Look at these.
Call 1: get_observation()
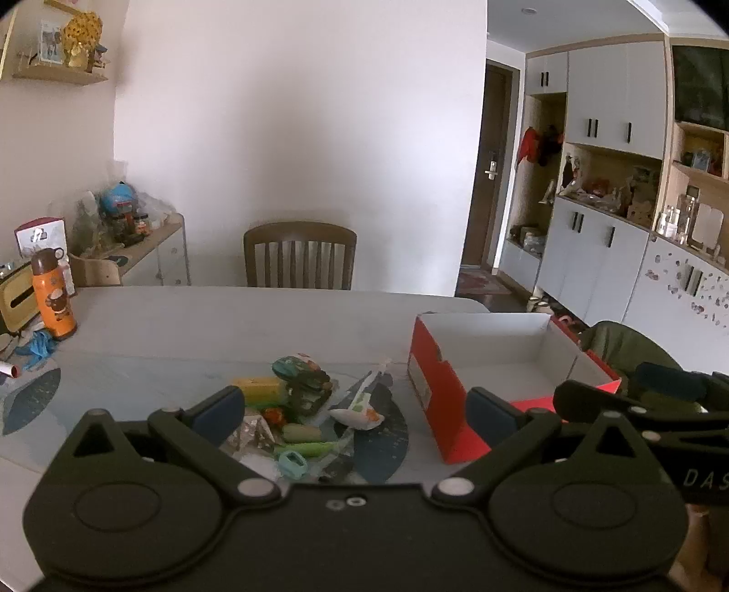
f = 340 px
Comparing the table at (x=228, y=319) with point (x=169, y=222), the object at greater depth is point (x=169, y=222).
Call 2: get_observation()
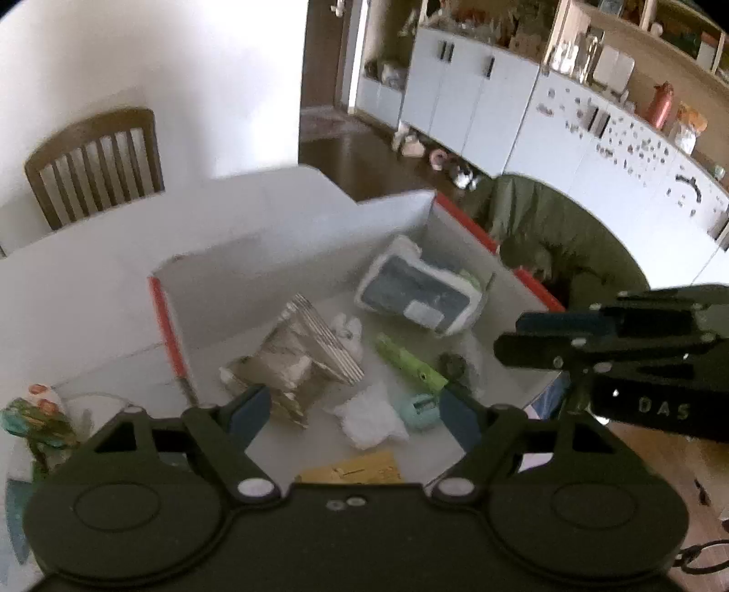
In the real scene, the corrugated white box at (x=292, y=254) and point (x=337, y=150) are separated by 2.143 m, point to point.
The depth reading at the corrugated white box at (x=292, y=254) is 0.267 m.
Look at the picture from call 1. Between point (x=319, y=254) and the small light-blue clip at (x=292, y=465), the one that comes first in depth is the small light-blue clip at (x=292, y=465).
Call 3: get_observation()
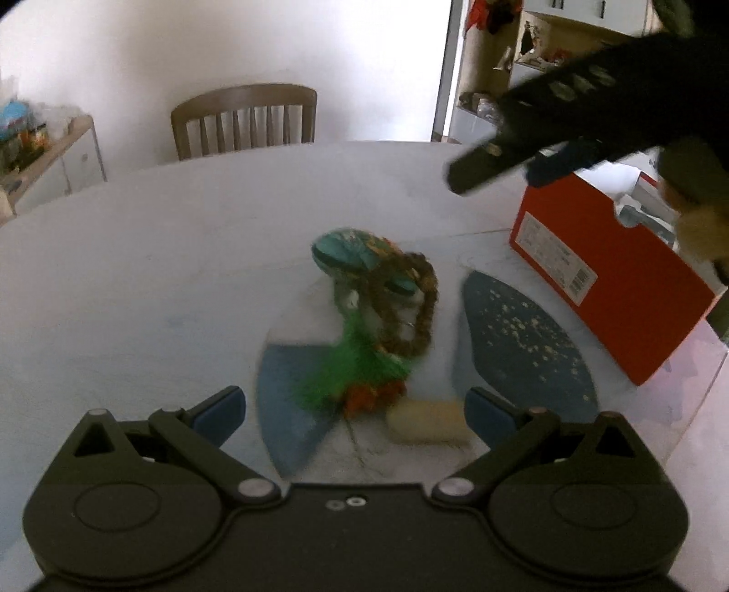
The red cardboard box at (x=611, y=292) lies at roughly 0.211 m from the camera.
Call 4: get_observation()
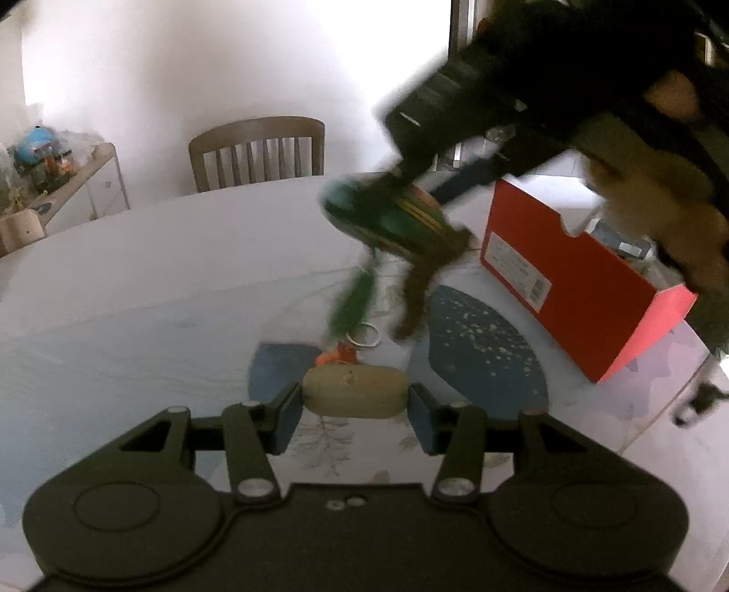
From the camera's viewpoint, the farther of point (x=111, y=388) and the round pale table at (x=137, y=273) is the round pale table at (x=137, y=273).
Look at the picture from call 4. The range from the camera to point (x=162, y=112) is 0.835 m.
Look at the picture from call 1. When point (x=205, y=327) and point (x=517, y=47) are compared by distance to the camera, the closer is point (x=205, y=327).
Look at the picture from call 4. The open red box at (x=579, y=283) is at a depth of 0.235 m.
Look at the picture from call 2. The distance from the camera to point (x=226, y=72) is 0.822 m.
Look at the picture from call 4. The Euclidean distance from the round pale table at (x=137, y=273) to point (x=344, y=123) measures 1.010 m.
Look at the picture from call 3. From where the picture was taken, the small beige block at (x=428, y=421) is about 0.166 m away.
